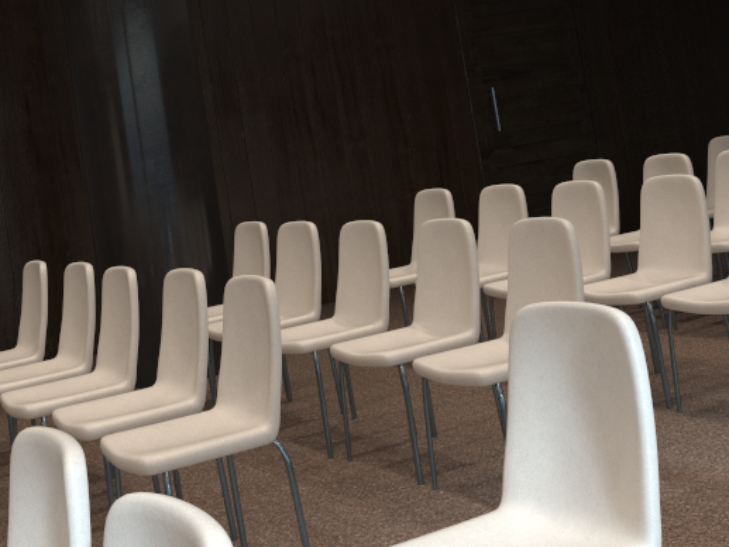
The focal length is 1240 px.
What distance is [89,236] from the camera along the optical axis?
881 centimetres

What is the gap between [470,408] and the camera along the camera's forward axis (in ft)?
19.2

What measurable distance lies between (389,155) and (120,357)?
5.32 meters

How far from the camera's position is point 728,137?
849cm

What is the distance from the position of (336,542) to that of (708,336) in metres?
3.12

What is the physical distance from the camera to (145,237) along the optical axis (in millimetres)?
7241

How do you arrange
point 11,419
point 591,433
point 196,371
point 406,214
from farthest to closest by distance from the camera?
point 406,214
point 11,419
point 196,371
point 591,433

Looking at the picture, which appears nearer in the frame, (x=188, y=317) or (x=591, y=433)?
(x=591, y=433)

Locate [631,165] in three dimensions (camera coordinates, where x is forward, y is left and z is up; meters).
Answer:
(11.42, -2.38, 0.98)

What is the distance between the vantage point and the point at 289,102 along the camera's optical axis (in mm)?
9620

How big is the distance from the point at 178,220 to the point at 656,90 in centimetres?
589

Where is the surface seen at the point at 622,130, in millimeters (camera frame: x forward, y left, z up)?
(11375, -2313, 1295)

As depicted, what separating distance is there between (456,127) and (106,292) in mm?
5728

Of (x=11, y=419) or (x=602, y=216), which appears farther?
(x=602, y=216)

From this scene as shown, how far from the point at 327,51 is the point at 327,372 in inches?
139

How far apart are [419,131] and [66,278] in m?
5.05

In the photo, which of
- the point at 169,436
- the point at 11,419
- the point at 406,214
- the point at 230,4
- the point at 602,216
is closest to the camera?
the point at 169,436

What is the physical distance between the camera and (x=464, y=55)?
1047 centimetres

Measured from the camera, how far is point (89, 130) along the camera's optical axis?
7275mm

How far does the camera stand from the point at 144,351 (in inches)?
289

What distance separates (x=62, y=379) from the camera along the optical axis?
5.15 meters

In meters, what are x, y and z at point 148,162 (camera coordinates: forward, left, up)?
(7.20, 1.26, 0.63)

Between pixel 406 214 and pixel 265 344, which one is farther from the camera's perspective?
pixel 406 214
